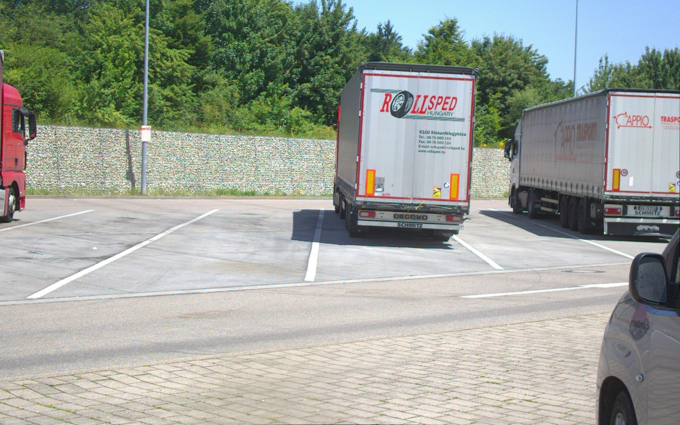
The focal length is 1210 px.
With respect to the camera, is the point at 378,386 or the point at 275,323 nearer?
the point at 378,386

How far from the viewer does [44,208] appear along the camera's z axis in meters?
35.8

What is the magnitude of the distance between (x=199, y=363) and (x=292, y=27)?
52.0 m

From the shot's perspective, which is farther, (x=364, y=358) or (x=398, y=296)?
(x=398, y=296)

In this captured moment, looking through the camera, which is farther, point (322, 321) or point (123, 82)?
point (123, 82)

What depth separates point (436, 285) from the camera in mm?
18653

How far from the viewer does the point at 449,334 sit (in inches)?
437

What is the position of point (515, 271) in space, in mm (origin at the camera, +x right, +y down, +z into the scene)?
(3283, 1160, 22417)

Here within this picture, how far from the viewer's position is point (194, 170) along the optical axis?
165ft

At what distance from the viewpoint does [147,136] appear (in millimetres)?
48836

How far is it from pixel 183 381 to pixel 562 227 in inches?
1169

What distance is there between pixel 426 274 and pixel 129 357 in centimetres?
1119

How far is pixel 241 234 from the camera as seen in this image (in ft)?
93.4

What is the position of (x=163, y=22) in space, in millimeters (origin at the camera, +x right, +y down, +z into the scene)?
(-7954, -8423, 55470)

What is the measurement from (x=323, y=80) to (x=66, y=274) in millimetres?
41814

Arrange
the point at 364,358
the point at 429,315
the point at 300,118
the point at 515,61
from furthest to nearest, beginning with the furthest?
the point at 515,61
the point at 300,118
the point at 429,315
the point at 364,358

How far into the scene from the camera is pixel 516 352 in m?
10.2

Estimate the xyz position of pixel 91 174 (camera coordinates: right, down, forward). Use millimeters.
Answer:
(-9467, -1289, 46743)

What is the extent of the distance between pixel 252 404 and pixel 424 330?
16.6 ft

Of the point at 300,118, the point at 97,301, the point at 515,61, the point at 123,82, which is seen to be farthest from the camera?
the point at 515,61

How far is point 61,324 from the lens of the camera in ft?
41.6

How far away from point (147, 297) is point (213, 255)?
257 inches

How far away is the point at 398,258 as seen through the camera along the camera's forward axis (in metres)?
23.9
